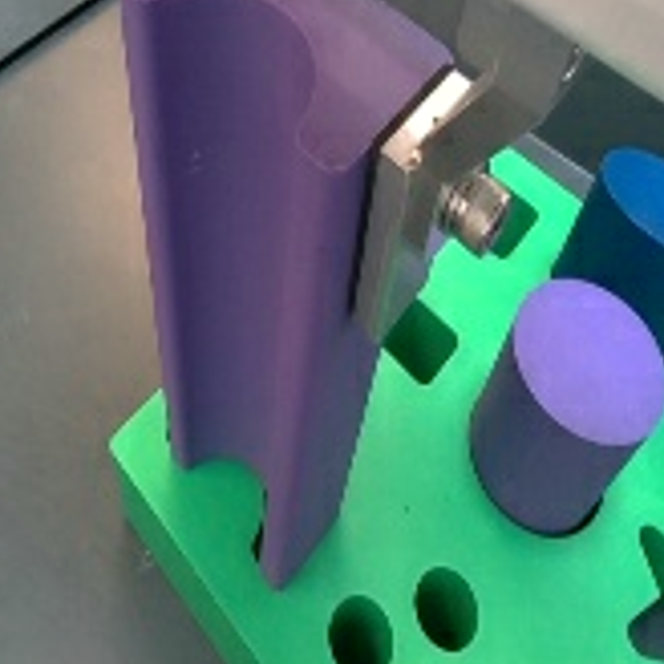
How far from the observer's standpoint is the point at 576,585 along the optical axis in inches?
9.38

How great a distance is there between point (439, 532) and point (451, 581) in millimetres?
13

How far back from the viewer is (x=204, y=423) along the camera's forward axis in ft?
0.729

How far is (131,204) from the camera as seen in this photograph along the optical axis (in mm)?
358

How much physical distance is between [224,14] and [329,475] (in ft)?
0.355

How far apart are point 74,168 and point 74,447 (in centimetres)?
14.4

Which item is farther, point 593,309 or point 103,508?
point 103,508

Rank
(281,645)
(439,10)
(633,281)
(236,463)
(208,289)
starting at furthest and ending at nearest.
(439,10) → (633,281) → (236,463) → (281,645) → (208,289)

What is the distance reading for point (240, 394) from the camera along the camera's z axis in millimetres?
207

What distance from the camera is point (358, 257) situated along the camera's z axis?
12.4 cm

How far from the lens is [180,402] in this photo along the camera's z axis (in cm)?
20.9

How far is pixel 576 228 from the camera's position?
11.08 inches

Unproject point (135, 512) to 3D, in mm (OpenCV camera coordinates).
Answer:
(-81, 56, 253)

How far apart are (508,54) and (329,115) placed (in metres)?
0.029

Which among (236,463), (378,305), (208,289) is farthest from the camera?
(236,463)

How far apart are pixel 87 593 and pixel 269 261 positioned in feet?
0.528

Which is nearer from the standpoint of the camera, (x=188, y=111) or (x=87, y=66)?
(x=188, y=111)

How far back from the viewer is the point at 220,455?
9.39 inches

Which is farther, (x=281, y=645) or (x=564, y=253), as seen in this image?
(x=564, y=253)

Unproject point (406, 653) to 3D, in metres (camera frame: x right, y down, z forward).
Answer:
(0.024, 0.081, 0.219)

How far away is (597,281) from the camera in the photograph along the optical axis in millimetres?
275

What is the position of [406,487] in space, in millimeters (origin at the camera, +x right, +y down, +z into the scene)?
(28, 44, 246)

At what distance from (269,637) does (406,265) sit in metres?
0.131
